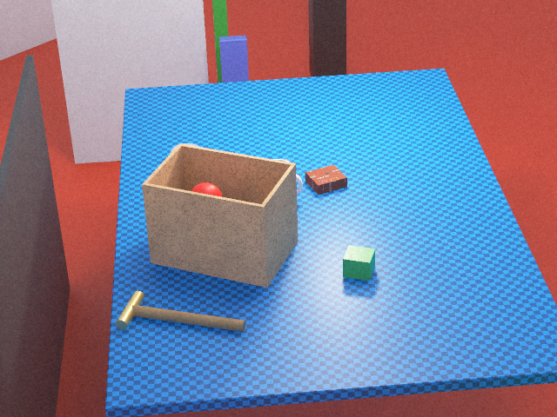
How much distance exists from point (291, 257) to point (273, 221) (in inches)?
6.61

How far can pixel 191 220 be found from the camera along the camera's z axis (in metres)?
2.630

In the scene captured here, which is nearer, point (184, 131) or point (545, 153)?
point (184, 131)

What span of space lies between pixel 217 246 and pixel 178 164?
0.256 meters

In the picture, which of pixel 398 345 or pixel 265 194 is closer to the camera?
pixel 398 345

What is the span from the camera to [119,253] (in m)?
2.787

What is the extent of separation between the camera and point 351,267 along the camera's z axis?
104.56 inches

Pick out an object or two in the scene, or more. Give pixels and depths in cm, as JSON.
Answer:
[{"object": "block", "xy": [359, 262], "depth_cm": 264.3}, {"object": "hammer", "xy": [173, 316], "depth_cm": 253.8}]

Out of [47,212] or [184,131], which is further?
[47,212]

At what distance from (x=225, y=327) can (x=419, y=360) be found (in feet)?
1.392

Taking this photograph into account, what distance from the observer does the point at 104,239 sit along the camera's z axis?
13.713 feet

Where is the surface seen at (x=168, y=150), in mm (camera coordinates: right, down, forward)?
(-306, -161, 3204)

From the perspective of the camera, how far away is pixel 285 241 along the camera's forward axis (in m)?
2.719

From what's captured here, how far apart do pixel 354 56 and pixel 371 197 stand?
255.4 cm

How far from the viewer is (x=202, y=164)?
2.782 m

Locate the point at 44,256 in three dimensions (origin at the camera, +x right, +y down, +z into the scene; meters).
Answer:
(-0.691, 0.143, 3.411)

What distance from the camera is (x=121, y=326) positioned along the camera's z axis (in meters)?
2.532

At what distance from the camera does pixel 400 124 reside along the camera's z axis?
3.290 meters
